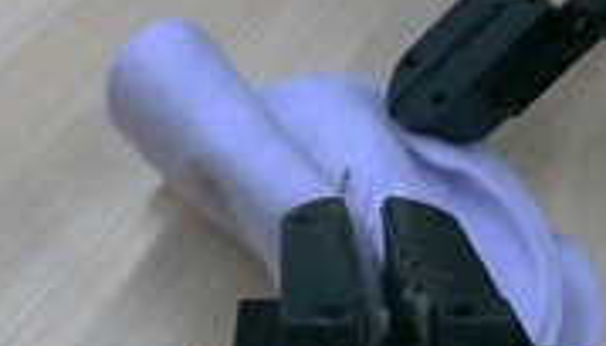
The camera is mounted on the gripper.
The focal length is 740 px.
(1) What distance separates pixel (441,144) from the sock at pixel (235,140)?
Solution: 0.063 m
(2) Is the camera more than 0.3 m away from the sock at pixel (235,140)?
Solution: nope
(3) How far back from pixel (313,245) is pixel (536,35) along the optical axis?
Solution: 0.064 m
